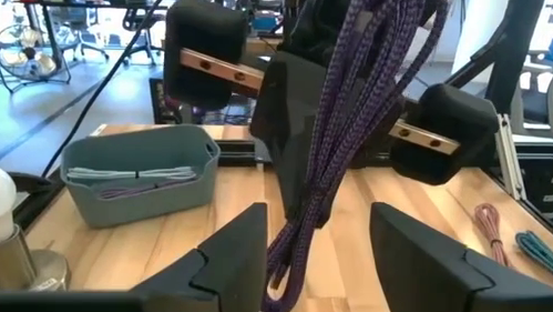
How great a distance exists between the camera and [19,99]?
3.475m

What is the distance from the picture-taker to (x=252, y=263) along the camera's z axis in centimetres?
8.1

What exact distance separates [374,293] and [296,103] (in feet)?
0.971

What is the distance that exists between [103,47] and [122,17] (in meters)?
0.750

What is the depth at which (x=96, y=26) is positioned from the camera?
4.417 m

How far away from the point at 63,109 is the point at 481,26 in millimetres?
4369

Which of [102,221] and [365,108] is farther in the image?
[102,221]

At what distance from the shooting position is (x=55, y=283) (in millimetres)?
384

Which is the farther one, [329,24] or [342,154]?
[329,24]

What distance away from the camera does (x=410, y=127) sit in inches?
8.14

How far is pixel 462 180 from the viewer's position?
62.5cm

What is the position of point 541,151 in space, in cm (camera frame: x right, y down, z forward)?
(52.8, -0.9, 69.0)

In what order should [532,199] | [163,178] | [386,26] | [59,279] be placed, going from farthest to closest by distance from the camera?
1. [532,199]
2. [163,178]
3. [59,279]
4. [386,26]

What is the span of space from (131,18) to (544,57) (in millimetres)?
3799

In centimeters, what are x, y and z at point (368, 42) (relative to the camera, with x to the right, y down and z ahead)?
(2.9, -3.6, 11.2)

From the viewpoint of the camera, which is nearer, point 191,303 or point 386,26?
point 191,303

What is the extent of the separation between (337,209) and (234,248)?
482 millimetres

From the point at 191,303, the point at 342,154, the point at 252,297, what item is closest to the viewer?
the point at 191,303

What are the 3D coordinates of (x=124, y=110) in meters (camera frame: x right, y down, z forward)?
(-1.337, -0.401, 3.207)

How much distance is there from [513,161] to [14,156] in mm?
2892

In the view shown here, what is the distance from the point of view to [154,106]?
8.178 ft

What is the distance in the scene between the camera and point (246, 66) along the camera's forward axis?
0.198 meters

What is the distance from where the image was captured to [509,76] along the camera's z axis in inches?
23.31
